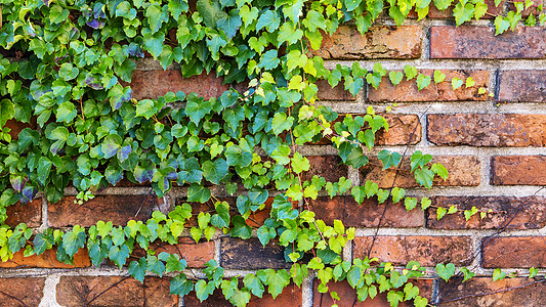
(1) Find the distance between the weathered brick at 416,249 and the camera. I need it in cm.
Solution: about 77.4 centimetres
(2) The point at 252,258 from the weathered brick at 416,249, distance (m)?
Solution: about 0.281 metres
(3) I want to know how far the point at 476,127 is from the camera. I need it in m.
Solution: about 0.754 metres
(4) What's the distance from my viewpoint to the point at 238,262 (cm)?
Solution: about 78.6 centimetres
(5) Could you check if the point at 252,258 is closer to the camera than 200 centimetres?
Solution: yes
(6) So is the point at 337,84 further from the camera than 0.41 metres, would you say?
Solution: yes
